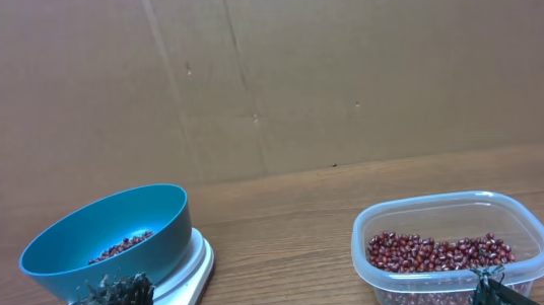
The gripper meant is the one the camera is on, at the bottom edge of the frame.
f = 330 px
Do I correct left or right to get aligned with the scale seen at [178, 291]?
Left

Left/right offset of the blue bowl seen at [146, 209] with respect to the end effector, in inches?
Left 8.9 in

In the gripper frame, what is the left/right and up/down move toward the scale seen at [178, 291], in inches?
Left 5.9 in / down 7.6 in

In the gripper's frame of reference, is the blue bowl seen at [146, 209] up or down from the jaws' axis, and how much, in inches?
Down 6.1 in

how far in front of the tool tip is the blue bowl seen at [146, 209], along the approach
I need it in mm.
306 mm

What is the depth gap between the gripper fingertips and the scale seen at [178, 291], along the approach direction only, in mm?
199 mm

